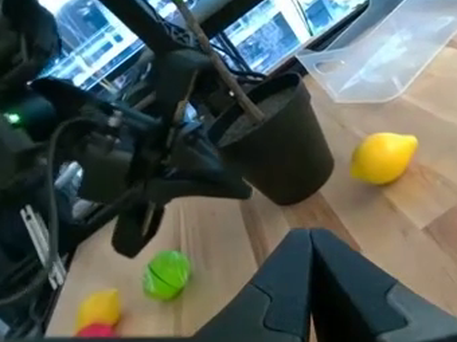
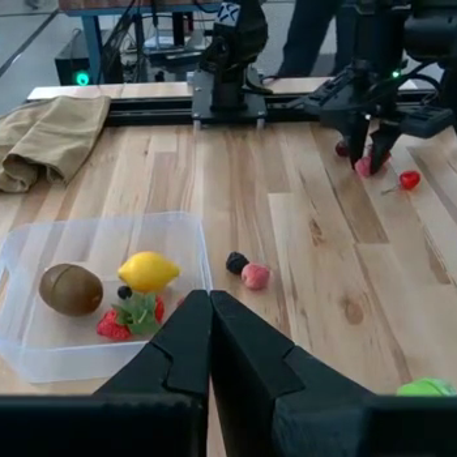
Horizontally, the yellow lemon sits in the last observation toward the left.
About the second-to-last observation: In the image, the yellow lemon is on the right.
